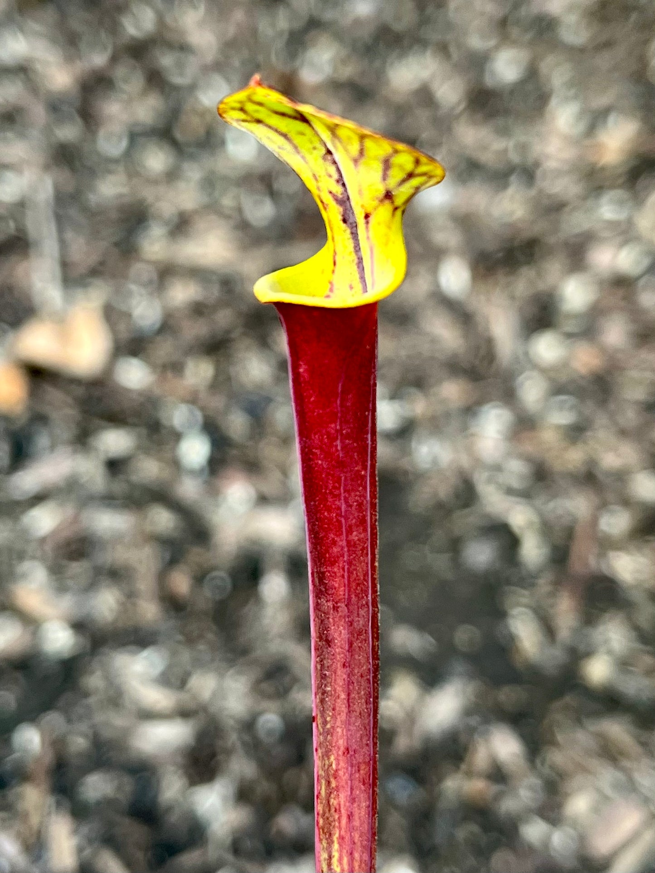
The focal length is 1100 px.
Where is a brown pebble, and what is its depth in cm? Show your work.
Pixel: (66, 342)
Edge pixels: (12, 345), (113, 341)
Span in the image = sqrt((113 - 12)**2 + (345 - 341)**2) = 101 px
Real span ~ 4.8 cm
Distance from the camera = focal length * real span / span in the image = 1100 * 4.8 / 101 = 52.3 cm
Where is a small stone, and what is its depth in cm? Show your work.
Pixel: (443, 710)
Edge pixels: (419, 741), (465, 680)
Span in the image = sqrt((465 - 419)**2 + (741 - 680)**2) = 76 px
Real span ~ 3.3 cm
Distance from the camera = focal length * real span / span in the image = 1100 * 3.3 / 76 = 47.8 cm
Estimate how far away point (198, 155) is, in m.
0.523
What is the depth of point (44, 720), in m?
0.467
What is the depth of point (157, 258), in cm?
52.5
